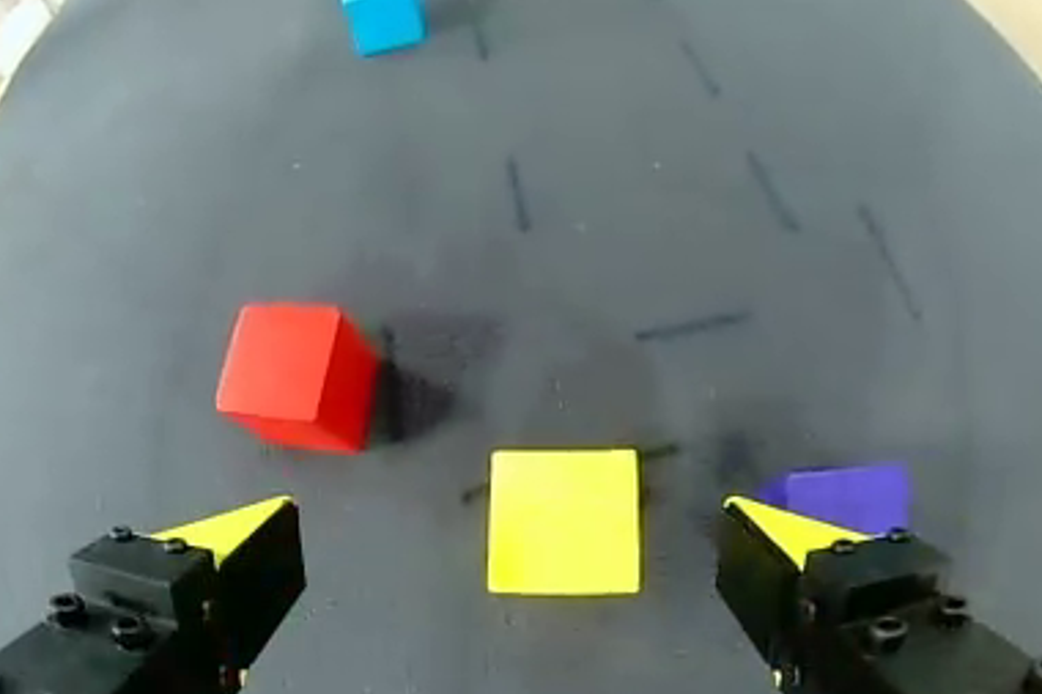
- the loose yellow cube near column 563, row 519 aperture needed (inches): 1.2
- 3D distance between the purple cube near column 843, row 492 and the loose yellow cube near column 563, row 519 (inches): 2.4
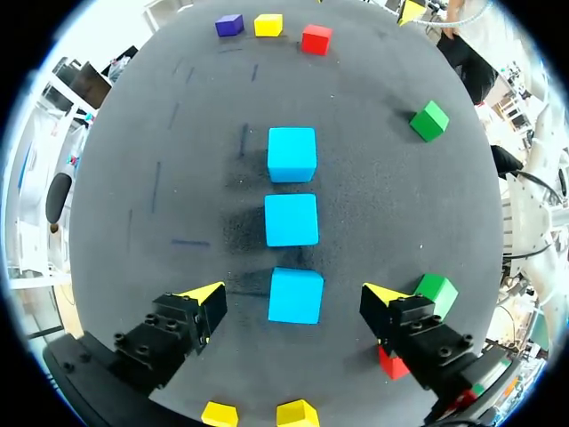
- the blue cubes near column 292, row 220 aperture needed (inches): 1.2
